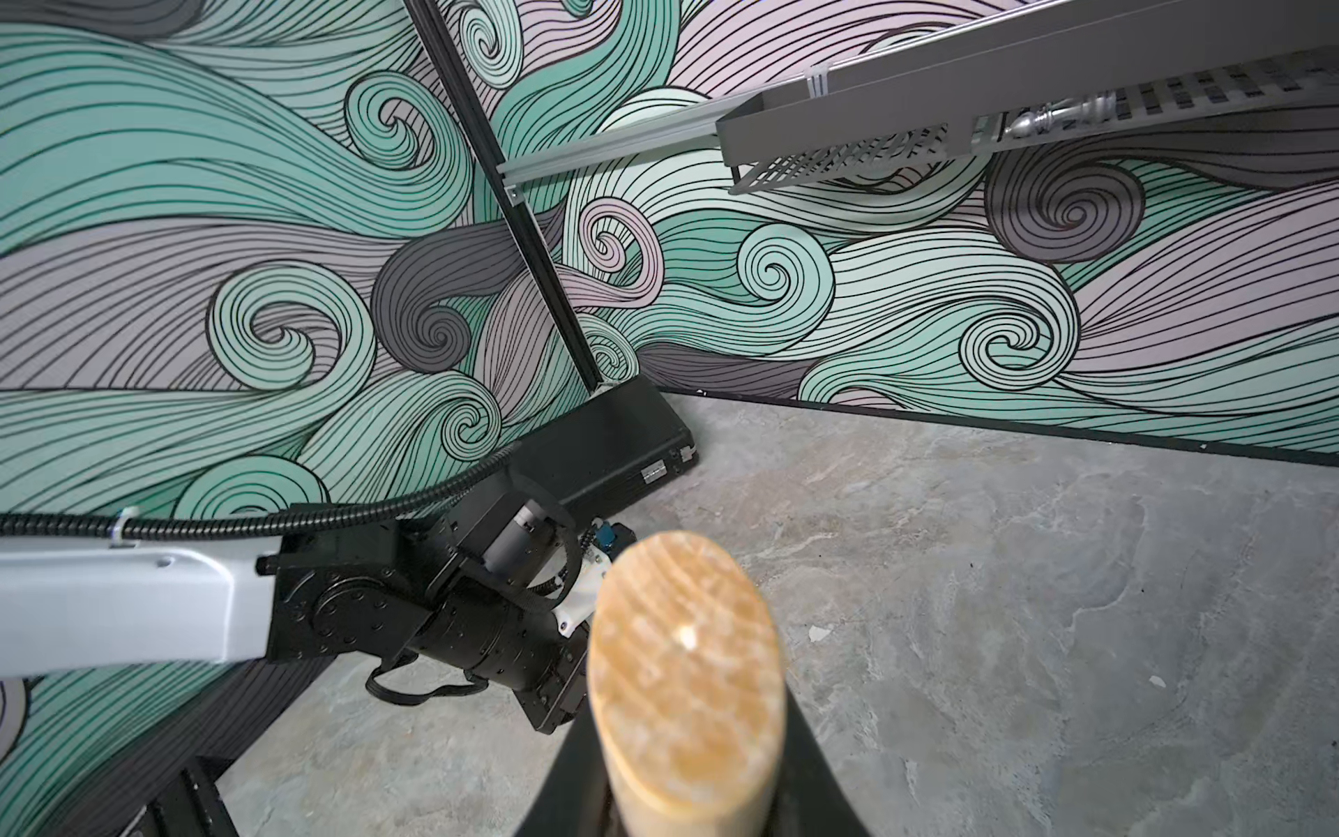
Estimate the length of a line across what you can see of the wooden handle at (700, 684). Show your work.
Physical size ~ 2.8 cm
Endpoints: (588, 684), (784, 684)
Size in pixels = 784 - 588 = 196 px
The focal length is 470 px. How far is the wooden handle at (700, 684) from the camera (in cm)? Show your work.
Depth = focal length * physical size / size in pixels = 470 * 2.8 / 196 = 6.7 cm
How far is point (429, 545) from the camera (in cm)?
29.6
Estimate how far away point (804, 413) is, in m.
0.71
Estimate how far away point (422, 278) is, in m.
0.72
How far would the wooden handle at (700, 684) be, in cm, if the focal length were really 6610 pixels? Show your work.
Depth = focal length * physical size / size in pixels = 6610 * 2.8 / 196 = 94.4 cm
